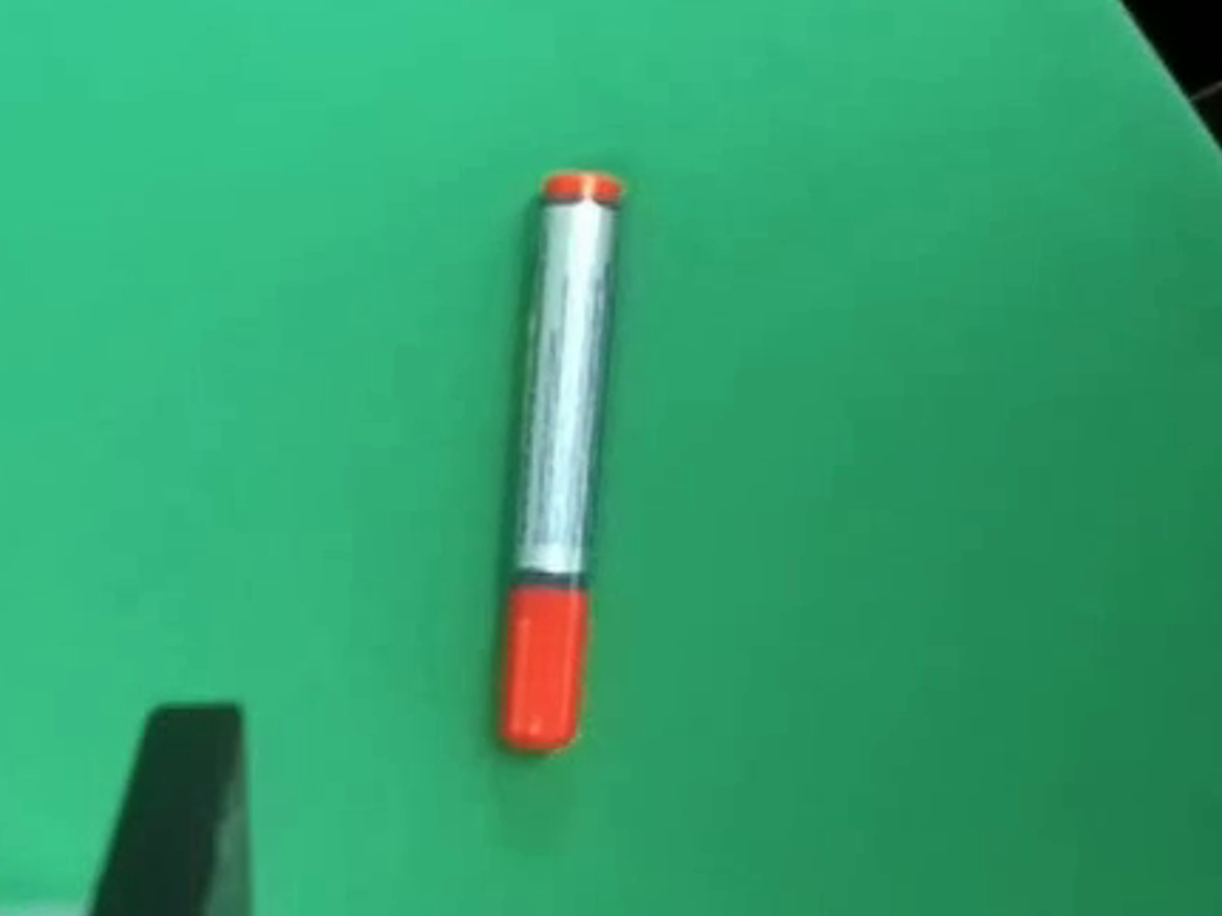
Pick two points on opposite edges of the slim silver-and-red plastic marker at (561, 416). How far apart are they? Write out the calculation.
Actual size ≈ 13.1 cm
Edges: (536, 753), (580, 170)
Size in pixels = √((580 - 536)² + (753 - 170)²) = 585 px
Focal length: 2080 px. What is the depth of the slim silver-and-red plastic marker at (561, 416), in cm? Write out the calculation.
Depth = focal length · actual size / size in pixels = 2080 · 13.1 / 585 = 46.6 cm
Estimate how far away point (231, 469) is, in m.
0.471
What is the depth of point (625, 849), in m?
0.478
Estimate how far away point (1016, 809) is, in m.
0.486
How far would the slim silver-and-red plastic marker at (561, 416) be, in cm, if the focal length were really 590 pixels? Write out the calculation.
Depth = focal length · actual size / size in pixels = 590 · 13.1 / 585 = 13.2 cm
